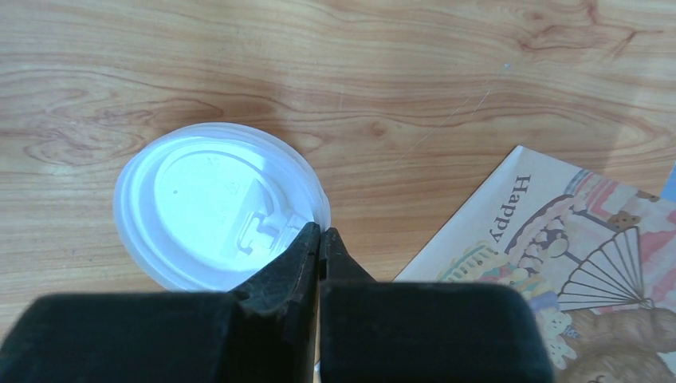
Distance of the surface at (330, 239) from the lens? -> roughly 12.1 centimeters
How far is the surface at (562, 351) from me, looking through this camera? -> roughly 14.6 centimeters
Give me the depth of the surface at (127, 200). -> roughly 14.9 centimeters
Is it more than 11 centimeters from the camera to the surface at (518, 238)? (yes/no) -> yes
